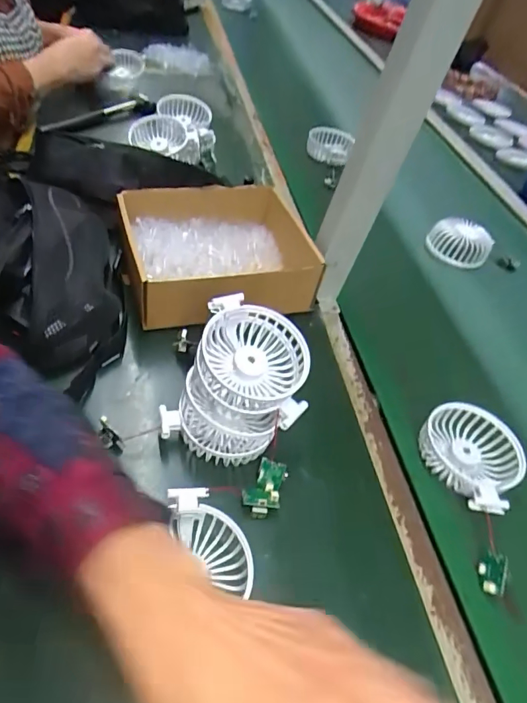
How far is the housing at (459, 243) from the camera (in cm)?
68.4
